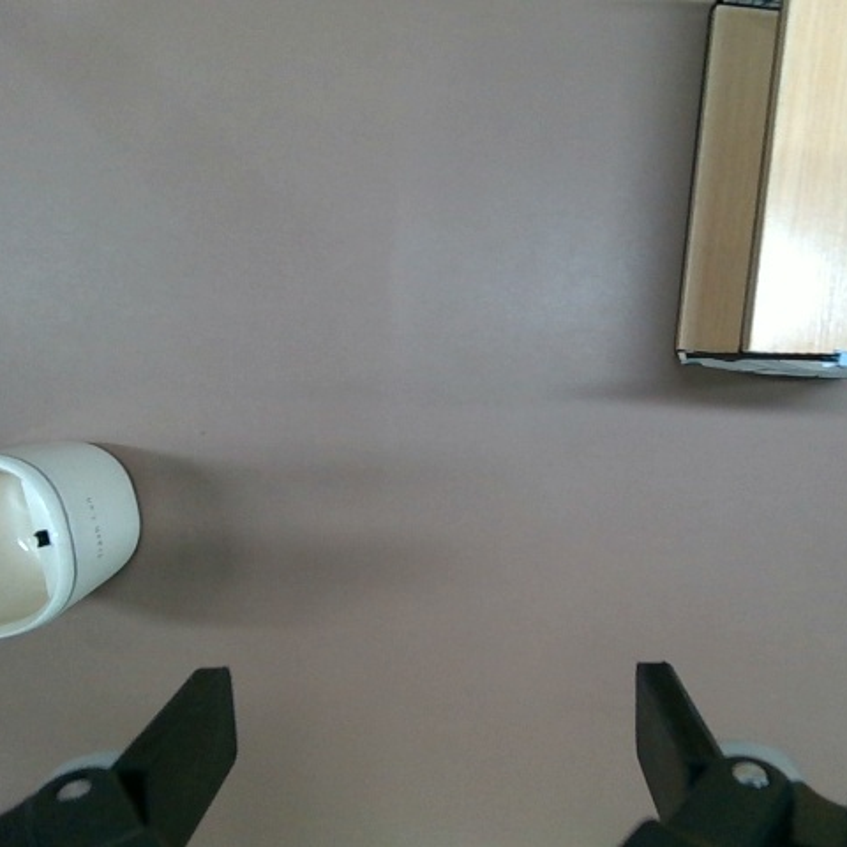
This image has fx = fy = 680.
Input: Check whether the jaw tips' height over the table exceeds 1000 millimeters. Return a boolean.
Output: false
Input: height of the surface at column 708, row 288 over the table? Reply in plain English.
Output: It's 54 millimeters up.
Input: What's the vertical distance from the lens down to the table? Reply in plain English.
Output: It's 599 millimeters up.
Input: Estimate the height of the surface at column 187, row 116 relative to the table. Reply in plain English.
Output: Its height is 0 millimeters.
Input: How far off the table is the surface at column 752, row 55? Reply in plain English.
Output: It's 37 millimeters up.
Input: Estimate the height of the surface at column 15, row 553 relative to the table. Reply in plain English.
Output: Its height is 63 millimeters.
